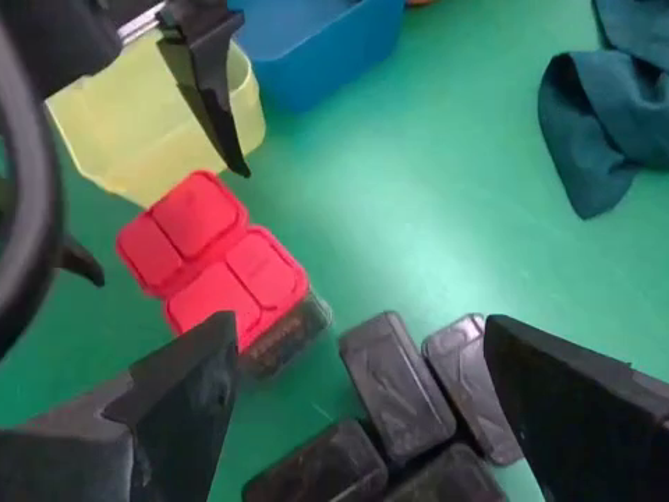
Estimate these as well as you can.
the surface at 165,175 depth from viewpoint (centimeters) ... 30.5
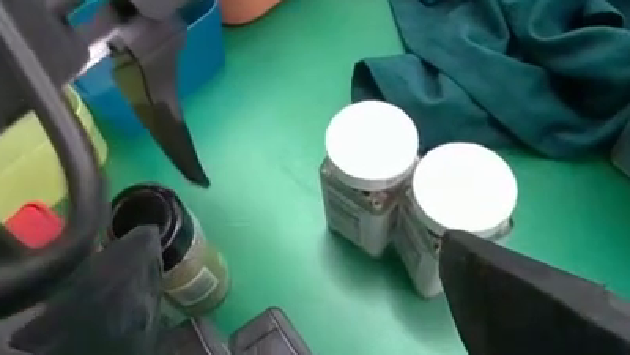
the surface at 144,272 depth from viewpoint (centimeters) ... 9.1
